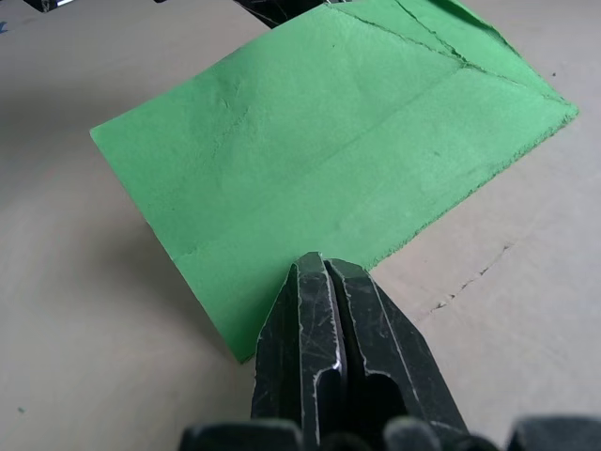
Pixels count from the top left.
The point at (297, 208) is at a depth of 0.12m.
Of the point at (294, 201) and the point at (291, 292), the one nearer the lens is the point at (291, 292).
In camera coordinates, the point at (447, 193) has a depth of 0.12m.
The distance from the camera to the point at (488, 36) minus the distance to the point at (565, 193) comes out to 0.02m.
